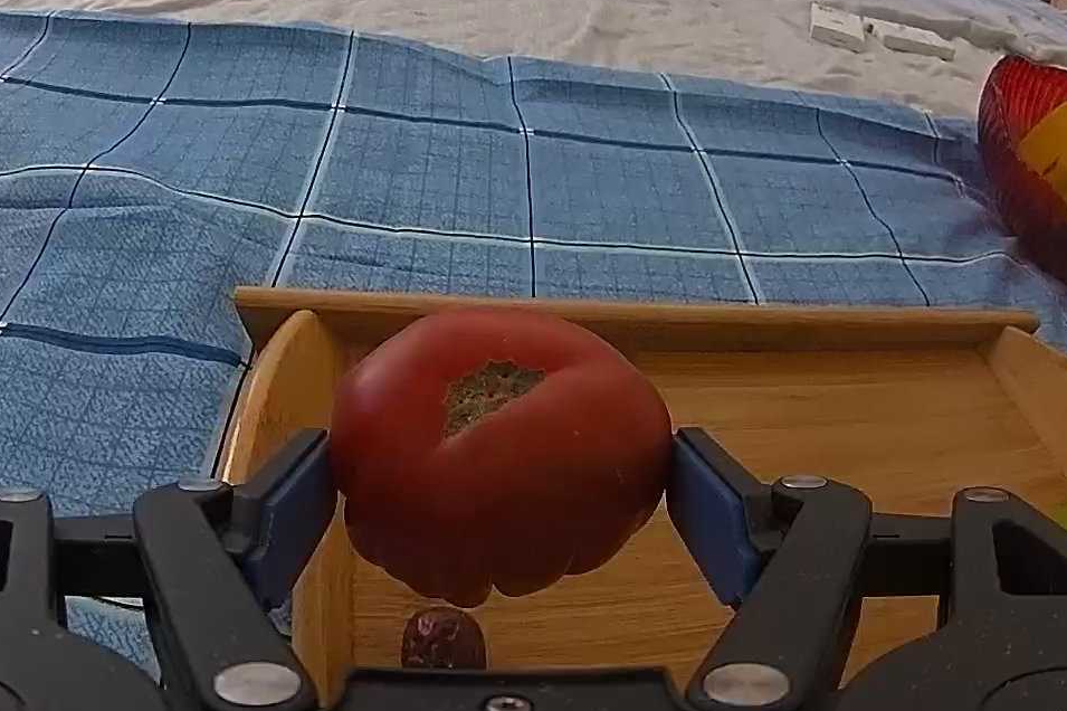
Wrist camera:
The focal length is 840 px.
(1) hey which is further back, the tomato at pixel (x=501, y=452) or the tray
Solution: tray
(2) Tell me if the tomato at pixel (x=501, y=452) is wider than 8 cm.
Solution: no
